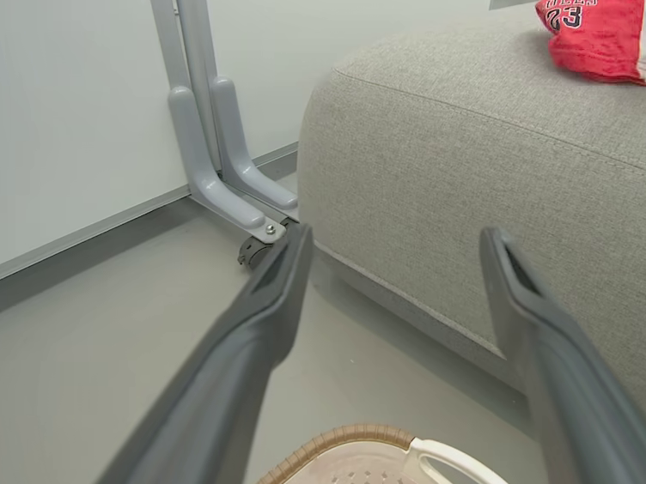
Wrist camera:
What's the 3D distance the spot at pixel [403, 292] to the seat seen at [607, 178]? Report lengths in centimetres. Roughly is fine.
24 centimetres
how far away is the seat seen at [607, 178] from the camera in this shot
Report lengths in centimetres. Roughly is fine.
28 centimetres
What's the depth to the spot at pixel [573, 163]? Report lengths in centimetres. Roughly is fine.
29 centimetres
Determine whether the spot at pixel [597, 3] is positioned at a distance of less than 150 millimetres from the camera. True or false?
false
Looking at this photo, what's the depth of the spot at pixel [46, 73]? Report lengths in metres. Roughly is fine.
0.51 metres
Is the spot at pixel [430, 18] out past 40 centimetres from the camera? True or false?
true
